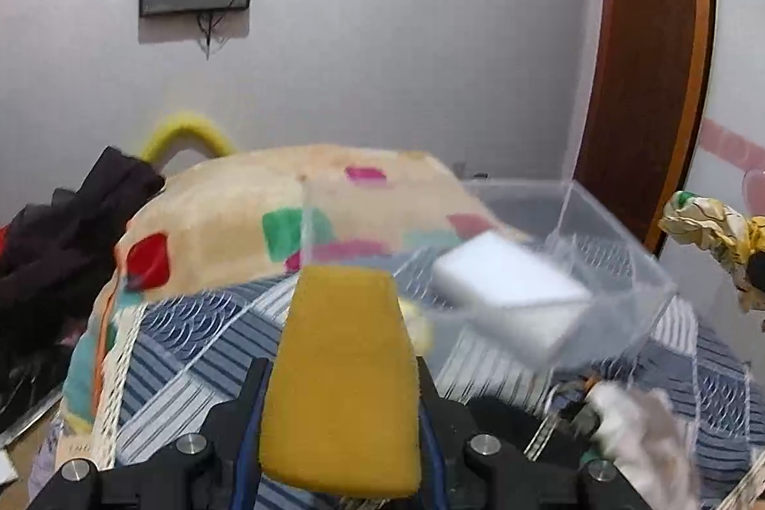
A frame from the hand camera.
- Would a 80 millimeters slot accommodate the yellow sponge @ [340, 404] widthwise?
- Yep.
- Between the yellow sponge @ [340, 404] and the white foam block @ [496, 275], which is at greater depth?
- That's the white foam block.
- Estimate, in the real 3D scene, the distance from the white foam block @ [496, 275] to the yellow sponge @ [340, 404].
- My estimate is 9 inches.
